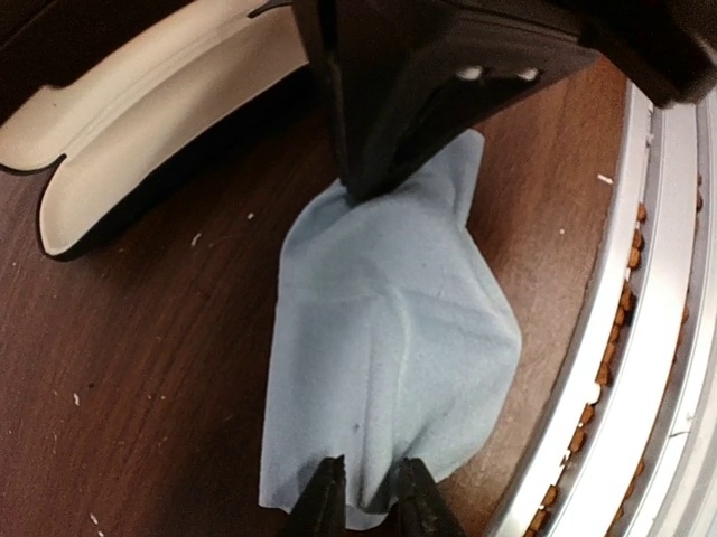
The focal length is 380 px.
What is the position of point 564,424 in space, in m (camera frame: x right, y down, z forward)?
(0.062, 0.046, 0.102)

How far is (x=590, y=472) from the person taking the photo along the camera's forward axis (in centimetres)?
9.6

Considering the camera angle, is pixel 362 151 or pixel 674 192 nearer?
pixel 362 151

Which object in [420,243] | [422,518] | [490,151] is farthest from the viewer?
[490,151]

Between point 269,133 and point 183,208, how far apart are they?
46 mm

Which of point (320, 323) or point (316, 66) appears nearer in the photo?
point (316, 66)

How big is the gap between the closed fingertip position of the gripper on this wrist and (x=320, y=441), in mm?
18

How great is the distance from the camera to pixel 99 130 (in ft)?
0.44

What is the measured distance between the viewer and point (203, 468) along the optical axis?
10.8 centimetres

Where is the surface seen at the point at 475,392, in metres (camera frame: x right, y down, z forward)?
(0.031, 0.032, 0.102)

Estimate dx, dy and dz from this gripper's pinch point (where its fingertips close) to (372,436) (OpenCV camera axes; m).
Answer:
(0.000, -0.009, 0.006)

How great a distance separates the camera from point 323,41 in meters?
0.07

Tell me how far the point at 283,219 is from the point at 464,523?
117mm

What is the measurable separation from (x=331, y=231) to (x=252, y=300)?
0.119 feet

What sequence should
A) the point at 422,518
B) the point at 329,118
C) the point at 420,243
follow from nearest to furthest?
the point at 422,518
the point at 329,118
the point at 420,243

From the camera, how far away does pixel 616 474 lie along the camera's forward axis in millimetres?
94

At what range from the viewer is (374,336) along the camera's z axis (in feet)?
0.35

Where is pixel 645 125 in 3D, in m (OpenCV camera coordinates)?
(0.126, -0.070, 0.129)

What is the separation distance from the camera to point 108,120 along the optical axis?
0.435ft

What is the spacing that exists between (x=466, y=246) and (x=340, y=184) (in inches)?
1.74

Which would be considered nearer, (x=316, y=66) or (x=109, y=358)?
(x=316, y=66)

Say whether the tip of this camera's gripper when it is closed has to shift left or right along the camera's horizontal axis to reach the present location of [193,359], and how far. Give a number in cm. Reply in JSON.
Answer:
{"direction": "left", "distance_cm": 6.2}

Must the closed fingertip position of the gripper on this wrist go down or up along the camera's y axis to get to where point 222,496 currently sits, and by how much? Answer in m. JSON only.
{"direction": "down", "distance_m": 0.019}

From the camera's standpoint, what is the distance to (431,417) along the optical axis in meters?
0.10

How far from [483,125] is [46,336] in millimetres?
209

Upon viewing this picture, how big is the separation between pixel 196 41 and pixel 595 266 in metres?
0.19

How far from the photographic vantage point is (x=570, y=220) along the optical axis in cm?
12.0
